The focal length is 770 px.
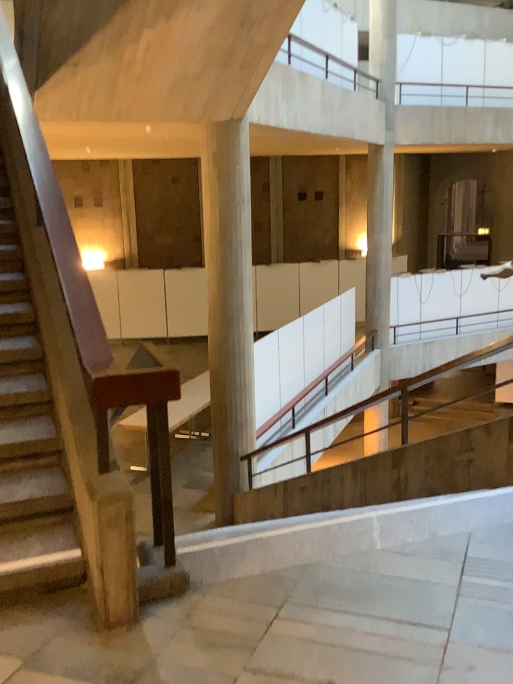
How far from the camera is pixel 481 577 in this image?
2991 mm

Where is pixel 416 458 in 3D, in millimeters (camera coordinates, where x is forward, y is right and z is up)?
(4871, 1020, -743)

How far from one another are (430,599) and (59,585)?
144 cm

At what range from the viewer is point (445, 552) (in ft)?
10.6

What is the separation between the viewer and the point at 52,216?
3660 mm

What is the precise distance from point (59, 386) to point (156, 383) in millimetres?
789

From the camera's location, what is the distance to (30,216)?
366 cm

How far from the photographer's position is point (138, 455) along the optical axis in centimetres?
362

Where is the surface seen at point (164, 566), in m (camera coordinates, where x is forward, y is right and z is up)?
(2.95, -0.36, -0.87)

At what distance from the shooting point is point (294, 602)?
287 centimetres

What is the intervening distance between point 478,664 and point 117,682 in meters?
1.16

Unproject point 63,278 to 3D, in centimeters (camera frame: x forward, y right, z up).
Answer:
(342, -86, 28)

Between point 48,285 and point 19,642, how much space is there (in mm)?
1515

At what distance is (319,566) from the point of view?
3.14m

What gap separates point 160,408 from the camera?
2.75 metres

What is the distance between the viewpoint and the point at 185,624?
9.01 feet
